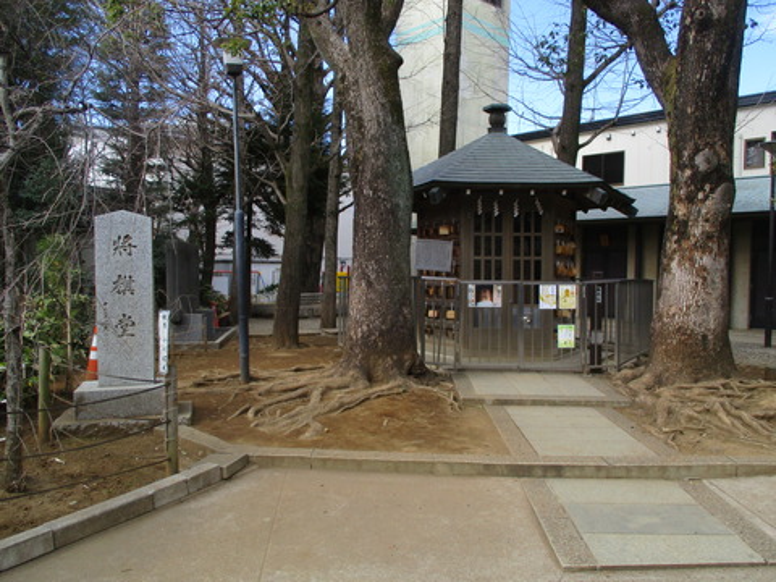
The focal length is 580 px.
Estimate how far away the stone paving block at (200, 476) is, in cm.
497.7
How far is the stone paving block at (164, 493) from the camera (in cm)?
465.4
